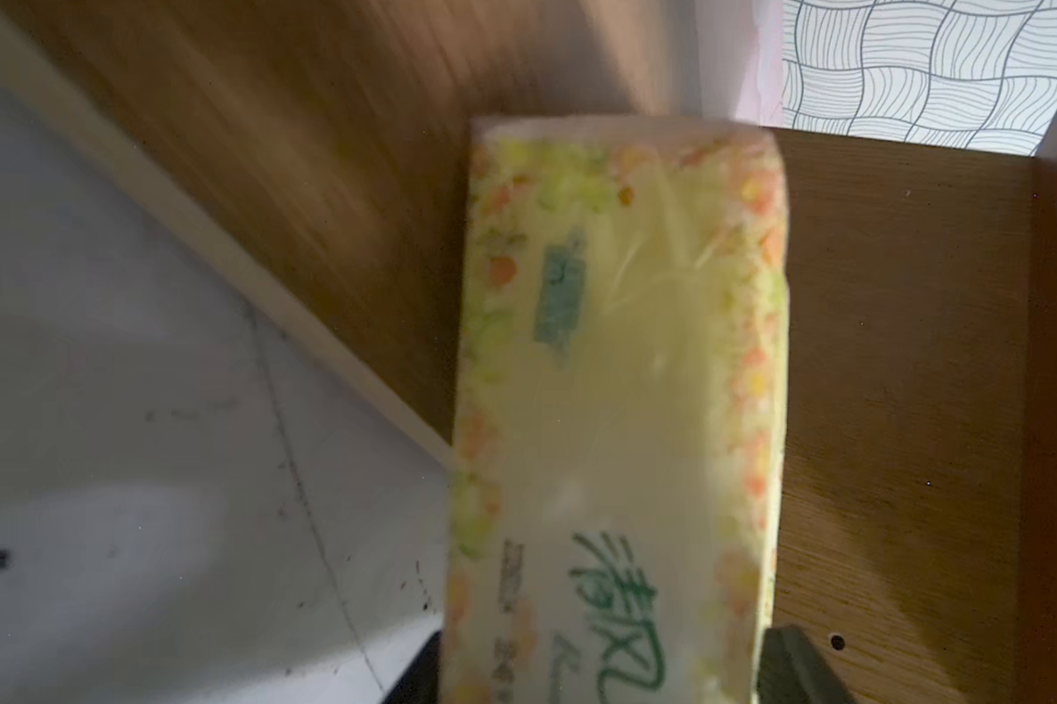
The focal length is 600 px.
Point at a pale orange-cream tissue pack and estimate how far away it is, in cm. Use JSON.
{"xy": [624, 301], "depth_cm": 7.8}
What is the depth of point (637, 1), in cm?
14.8
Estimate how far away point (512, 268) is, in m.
0.079
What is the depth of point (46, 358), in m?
0.068
